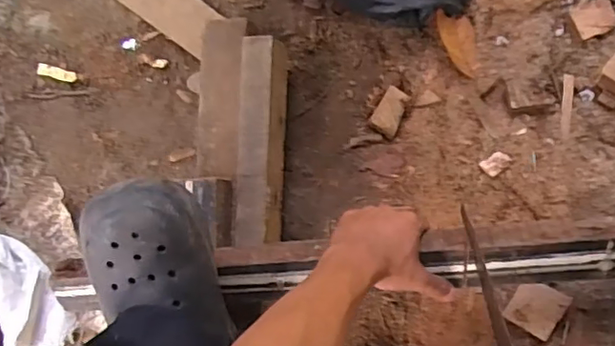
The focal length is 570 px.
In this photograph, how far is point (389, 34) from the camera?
2.440ft

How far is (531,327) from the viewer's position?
25.01 inches

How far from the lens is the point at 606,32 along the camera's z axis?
0.717 meters

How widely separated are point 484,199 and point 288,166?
249 millimetres

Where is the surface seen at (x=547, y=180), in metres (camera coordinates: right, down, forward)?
(0.296, 0.010, 0.687)

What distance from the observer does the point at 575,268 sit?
557mm

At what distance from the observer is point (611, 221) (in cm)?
55.5

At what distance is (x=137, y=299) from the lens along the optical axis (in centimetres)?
51.3

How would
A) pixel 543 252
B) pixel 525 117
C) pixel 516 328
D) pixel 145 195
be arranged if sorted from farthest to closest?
1. pixel 525 117
2. pixel 516 328
3. pixel 543 252
4. pixel 145 195

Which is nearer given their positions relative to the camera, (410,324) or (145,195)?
(145,195)

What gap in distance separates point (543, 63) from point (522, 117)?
7.8cm

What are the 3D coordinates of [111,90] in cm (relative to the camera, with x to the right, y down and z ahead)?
(-26.2, -10.9, 77.9)

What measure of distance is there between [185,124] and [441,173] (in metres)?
0.338

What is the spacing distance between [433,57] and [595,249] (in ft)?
1.055

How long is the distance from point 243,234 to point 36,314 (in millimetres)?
284

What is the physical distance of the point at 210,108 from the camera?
27.55 inches

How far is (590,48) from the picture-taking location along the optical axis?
72.1 cm

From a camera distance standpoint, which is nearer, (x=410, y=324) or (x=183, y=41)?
(x=410, y=324)

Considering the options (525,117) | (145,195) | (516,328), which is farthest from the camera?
(525,117)

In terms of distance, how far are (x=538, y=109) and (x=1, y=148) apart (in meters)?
0.692

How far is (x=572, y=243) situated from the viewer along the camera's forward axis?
0.540m

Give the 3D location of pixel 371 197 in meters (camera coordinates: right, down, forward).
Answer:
(0.080, 0.031, 0.704)

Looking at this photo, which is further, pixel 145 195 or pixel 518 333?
pixel 518 333
